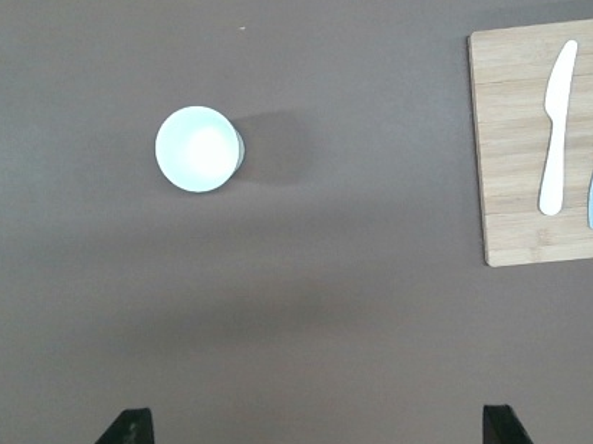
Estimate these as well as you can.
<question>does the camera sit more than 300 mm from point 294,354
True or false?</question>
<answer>true</answer>
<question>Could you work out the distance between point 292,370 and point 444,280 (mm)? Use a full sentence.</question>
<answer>The estimated distance from point 444,280 to point 292,370 is 188 mm.</answer>
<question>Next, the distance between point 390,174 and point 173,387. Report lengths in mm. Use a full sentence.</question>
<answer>The straight-line distance between point 390,174 and point 173,387 is 330 mm.</answer>
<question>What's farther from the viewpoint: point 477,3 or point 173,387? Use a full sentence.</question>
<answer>When point 477,3 and point 173,387 are compared by camera distance, the farther is point 173,387.</answer>
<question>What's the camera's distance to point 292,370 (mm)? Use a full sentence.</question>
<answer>Along the camera's viewing axis, point 292,370 is 606 mm out.</answer>
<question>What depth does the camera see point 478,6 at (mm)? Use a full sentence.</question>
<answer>The z-distance from the camera to point 478,6 is 535 mm.</answer>
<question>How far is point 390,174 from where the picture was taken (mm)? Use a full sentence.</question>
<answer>In camera coordinates, point 390,174 has a depth of 567 mm.</answer>
